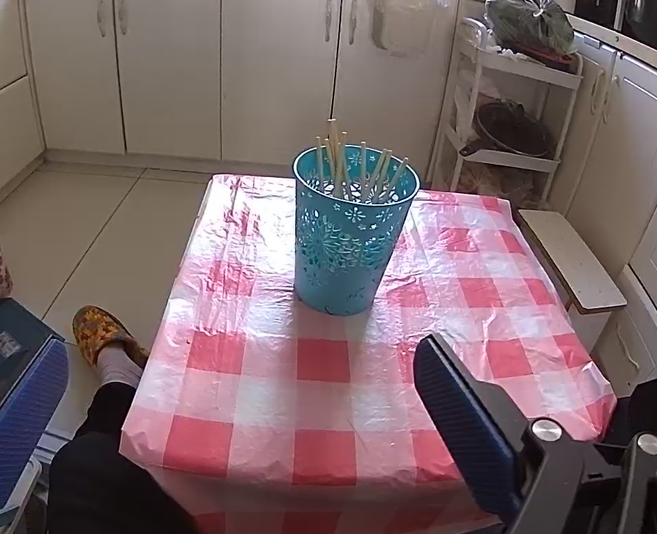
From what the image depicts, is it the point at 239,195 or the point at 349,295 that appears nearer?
the point at 349,295

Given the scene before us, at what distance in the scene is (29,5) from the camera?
3.318 ft

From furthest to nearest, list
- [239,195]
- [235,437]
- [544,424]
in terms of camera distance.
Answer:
[239,195] > [235,437] > [544,424]

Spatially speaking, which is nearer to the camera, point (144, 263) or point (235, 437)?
point (235, 437)

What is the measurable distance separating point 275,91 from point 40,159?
100.2cm

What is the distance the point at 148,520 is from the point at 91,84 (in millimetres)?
1449

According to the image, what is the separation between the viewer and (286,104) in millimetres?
1341

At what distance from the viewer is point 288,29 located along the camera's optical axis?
1.176 metres

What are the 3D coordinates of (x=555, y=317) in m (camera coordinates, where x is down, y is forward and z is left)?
(0.076, 0.533, -0.317)

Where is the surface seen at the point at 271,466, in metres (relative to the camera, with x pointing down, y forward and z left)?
(0.173, 0.341, 0.041)

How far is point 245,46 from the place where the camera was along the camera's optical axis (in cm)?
120.4

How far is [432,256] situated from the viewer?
0.615 metres

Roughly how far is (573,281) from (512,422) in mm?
970

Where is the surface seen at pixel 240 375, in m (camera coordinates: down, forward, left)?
(0.109, 0.413, 0.083)

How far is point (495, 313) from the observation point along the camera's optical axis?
0.535 m

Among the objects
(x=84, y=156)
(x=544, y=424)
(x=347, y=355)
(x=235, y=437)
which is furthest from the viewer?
(x=84, y=156)

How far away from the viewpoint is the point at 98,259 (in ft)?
3.673

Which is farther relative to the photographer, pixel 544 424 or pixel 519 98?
pixel 519 98

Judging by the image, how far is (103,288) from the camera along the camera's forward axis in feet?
3.416

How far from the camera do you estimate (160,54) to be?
1202mm

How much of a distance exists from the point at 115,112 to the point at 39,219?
1.565 feet

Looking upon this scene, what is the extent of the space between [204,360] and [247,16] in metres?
1.132

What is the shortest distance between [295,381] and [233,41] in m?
1.155
